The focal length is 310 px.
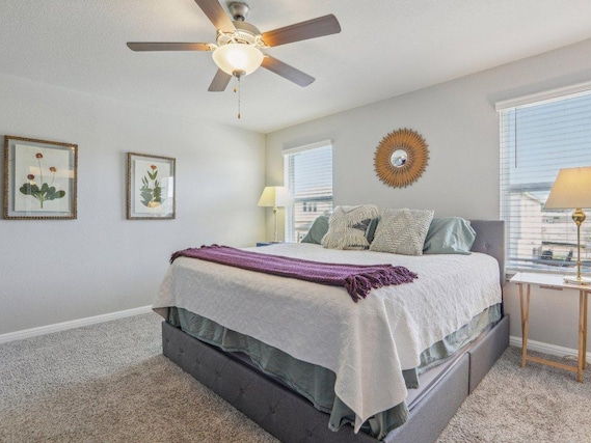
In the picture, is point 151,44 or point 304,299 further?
point 151,44

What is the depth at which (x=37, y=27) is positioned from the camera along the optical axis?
2.15 m

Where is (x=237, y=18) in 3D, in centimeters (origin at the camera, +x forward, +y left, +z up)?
(194, 36, 125)

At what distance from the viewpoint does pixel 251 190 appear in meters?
4.79

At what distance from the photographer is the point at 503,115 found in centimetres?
275

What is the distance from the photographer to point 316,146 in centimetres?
419

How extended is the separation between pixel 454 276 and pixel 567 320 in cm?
142

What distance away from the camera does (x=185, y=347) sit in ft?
7.13

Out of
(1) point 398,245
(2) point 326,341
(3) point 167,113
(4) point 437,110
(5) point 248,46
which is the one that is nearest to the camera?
(2) point 326,341

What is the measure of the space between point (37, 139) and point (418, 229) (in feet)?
11.7

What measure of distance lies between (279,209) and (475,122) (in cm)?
276

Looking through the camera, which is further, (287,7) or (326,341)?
(287,7)

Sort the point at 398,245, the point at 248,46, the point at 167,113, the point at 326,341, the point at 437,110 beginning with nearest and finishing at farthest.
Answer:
the point at 326,341, the point at 248,46, the point at 398,245, the point at 437,110, the point at 167,113

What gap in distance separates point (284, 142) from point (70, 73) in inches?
103

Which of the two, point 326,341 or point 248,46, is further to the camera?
point 248,46

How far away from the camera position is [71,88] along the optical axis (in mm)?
3137

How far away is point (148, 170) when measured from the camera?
3.69 m

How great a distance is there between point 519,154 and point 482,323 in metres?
1.51

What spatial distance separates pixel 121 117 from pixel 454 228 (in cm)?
359

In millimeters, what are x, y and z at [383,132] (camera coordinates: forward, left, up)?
(3513, -989, 999)

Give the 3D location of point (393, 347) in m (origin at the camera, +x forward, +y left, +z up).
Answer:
(1.17, -0.36, -0.47)

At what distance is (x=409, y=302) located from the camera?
1.41m

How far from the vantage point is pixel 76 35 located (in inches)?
88.3
